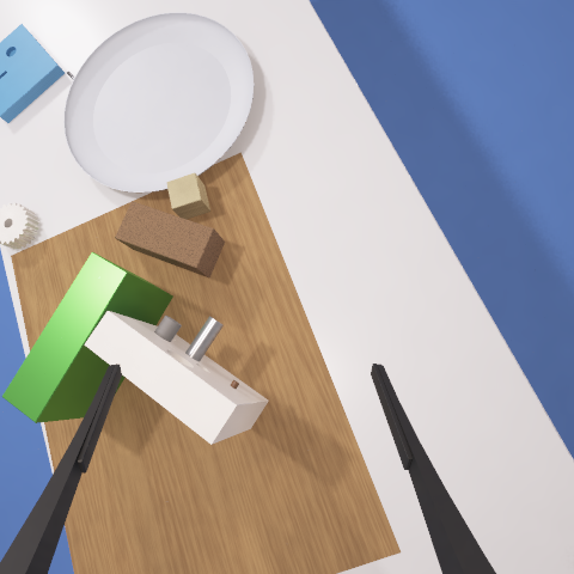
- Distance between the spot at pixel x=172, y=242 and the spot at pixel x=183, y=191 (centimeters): 7 cm
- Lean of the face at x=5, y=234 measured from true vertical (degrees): 90°
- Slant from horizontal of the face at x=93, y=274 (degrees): 0°
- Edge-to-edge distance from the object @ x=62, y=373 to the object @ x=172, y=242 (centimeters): 3 cm
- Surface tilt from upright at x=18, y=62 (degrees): 89°
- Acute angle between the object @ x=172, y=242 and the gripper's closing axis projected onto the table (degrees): 23°
